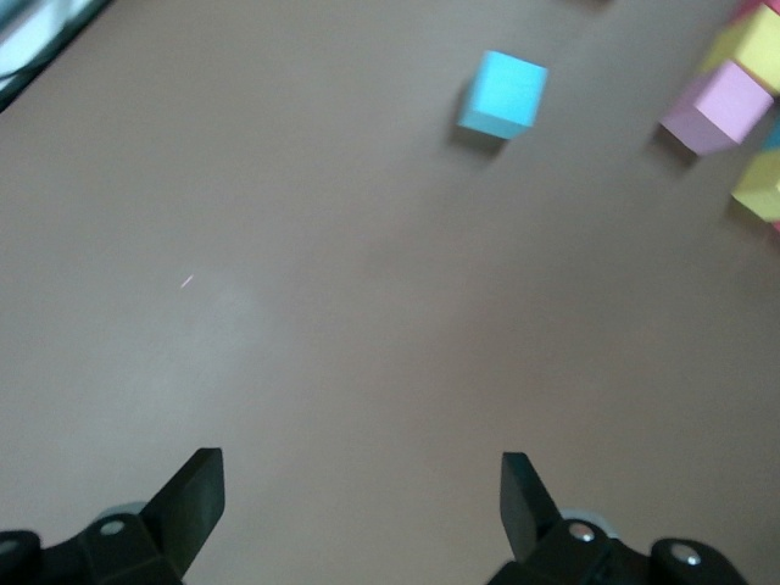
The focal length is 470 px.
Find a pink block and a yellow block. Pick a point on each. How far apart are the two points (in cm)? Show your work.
Pink block: at (719, 109), depth ≈ 49.1 cm
Yellow block: at (757, 191), depth ≈ 53.3 cm
Gap across the image ≈ 10.6 cm
Depth gap = 53.3 - 49.1 = 4.2 cm
Distance = √(gap across the image² + depth gap²) = √(10.6² + 4.2²) = 11.4 cm
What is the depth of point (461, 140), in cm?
52.5
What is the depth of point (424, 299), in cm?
54.1
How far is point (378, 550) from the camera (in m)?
0.57
